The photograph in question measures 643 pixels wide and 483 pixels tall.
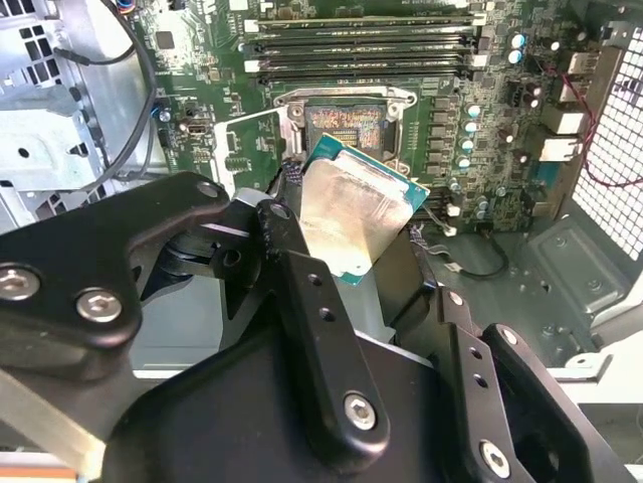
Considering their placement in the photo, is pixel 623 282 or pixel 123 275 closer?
pixel 123 275

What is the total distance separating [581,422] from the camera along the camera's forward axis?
0.09 m

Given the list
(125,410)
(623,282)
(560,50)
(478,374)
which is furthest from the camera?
(560,50)

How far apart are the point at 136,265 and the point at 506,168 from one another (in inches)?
12.04

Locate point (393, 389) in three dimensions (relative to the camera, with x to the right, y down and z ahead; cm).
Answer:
(1.4, 2.9, 7.7)

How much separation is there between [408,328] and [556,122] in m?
0.23

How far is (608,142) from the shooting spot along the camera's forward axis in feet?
0.81

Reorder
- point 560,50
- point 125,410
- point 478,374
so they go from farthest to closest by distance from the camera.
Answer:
point 560,50
point 478,374
point 125,410

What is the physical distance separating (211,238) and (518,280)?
0.27m

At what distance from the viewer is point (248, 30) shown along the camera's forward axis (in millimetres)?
243

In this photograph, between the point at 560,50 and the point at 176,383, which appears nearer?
the point at 176,383

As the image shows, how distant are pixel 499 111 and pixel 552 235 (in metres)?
0.10

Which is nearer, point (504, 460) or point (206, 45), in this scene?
point (504, 460)

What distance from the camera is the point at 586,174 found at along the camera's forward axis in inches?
10.65

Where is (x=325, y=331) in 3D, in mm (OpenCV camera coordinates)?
(1, 17, 73)

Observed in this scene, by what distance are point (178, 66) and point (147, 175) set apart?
106 millimetres

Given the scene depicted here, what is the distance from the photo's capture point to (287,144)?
11.67 inches

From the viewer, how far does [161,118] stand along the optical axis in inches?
11.67

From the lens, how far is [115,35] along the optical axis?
0.909 ft

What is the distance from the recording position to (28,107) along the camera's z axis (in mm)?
217

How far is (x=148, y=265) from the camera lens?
8.6cm

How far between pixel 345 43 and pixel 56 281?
251mm

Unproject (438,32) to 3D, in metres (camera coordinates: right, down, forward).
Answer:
(0.078, -0.135, 0.258)
